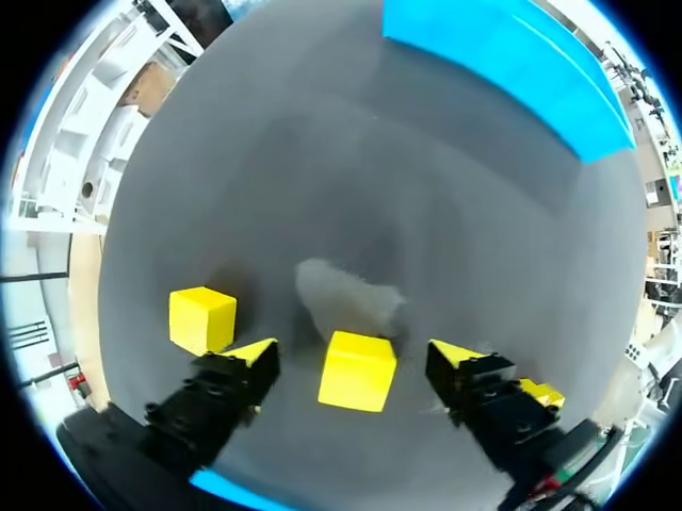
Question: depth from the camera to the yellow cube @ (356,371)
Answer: 8.9cm.

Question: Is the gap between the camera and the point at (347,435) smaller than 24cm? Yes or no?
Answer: Yes.

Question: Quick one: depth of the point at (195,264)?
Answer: 12.2cm.

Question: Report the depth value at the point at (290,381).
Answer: 12.1cm.

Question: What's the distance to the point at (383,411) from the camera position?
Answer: 12.0cm.

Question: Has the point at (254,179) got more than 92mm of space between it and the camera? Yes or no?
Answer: Yes.

